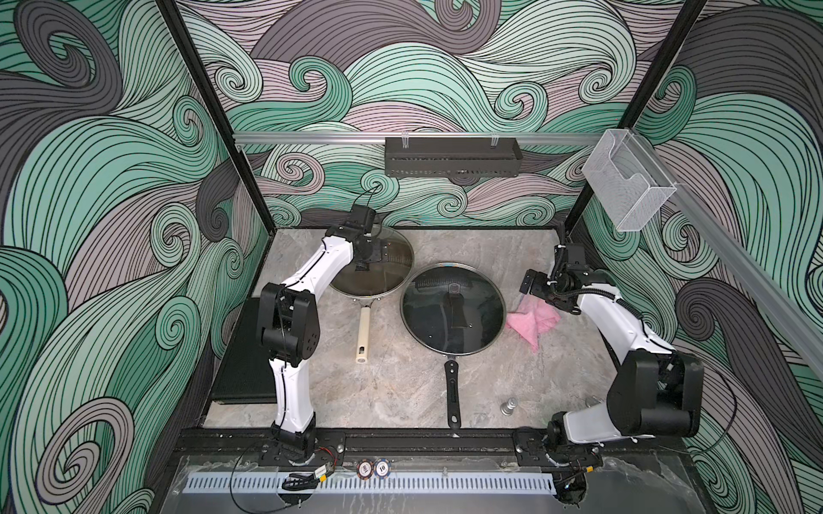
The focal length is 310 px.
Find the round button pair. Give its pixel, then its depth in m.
(382, 465), 0.725 m
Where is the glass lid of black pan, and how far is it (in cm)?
(452, 309), 106.2 cm
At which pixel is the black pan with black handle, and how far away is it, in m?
(452, 311), 1.062 m
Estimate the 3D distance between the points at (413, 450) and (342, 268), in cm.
48.2
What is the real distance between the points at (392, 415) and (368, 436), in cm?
7.6
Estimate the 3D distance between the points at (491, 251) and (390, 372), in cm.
57.9
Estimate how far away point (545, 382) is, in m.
0.85
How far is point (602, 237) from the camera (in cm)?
107.5
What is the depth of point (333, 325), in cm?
97.0
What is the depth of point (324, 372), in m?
0.88
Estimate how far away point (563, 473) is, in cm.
70.7
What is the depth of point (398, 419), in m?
0.80
